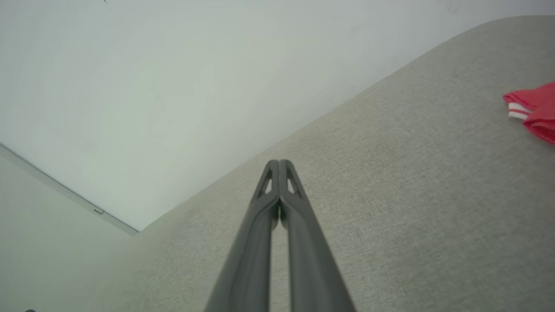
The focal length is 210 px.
Quick one: how much further out is pixel [236, 91] than pixel [192, 289]? In inches, please. No need to be exact. Answer in a sentence. Answer: Pixel [236, 91] is farther from the camera than pixel [192, 289] by 13 inches.
Check whether pixel [59, 119] lies at a greater depth than pixel [408, 193]. Write 1 for yes and 0 for no. Answer: 1
Which is nearest the camera out of pixel [181, 113] and pixel [87, 264]? Answer in a sentence. Answer: Pixel [181, 113] and pixel [87, 264] differ in depth, and the closer of them is pixel [181, 113].
For this image, determine the depth of pixel [379, 254]. In inches, please. No need to be exact. Answer in a sentence. Answer: Measured from the camera, pixel [379, 254] is 7 inches away.
